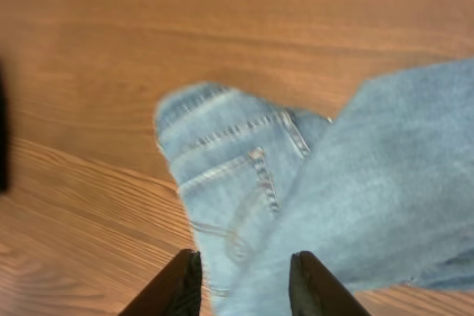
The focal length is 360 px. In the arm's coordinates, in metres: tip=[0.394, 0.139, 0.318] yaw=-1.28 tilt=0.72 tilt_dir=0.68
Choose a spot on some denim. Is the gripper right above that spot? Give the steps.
Denim: at (437, 192)
Where the gripper would land: (333, 233)
Error right in the image ≈ 0.098 m
Error up in the image ≈ 0.038 m
Image right, in the arm's axes = (cos(yaw), sin(yaw)) = (cos(-1.28), sin(-1.28)) = (0.287, -0.958)
Image up, in the arm's axes = (-sin(yaw), cos(yaw)) = (0.958, 0.287)
Move = error right · image right + error up · image up = 0.098 · (0.287, -0.958) + 0.038 · (0.958, 0.287) = (0.065, -0.083) m
New position = tip + move = (0.394, 0.139) + (0.065, -0.083) = (0.459, 0.056) m
Distance to move = √(0.065² + (-0.083)²) = 0.105 m
Lined up (within 0.02 m)? 0.105 ≥ 0.02, so no
